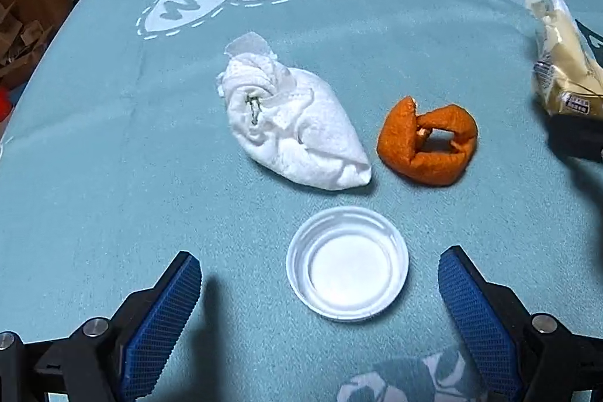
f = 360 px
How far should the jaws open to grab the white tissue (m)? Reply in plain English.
Close to 0.043 meters.
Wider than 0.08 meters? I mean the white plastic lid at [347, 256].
Nope
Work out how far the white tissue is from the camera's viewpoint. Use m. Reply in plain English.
It's 0.142 meters away.
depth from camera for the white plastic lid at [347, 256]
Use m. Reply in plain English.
Close to 0.122 meters.
